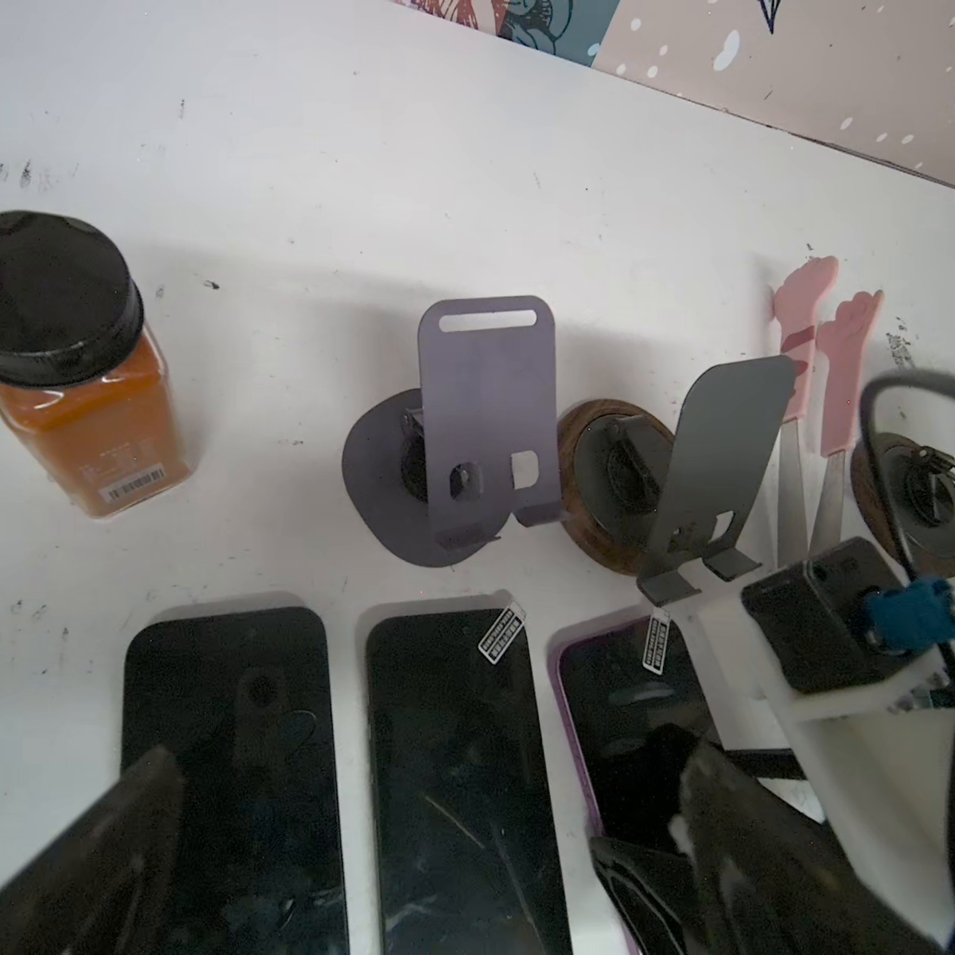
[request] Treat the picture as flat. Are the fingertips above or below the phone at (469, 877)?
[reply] Above
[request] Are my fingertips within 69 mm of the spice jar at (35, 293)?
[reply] Nope
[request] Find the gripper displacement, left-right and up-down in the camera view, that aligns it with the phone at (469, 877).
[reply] Right by 17 mm, down by 132 mm
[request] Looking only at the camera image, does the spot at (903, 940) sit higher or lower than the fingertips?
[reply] Lower
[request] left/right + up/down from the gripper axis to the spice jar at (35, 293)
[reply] Left by 93 mm, up by 64 mm
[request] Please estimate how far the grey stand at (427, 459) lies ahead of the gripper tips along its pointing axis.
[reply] 113 mm
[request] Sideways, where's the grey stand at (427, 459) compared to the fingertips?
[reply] Right by 2 mm
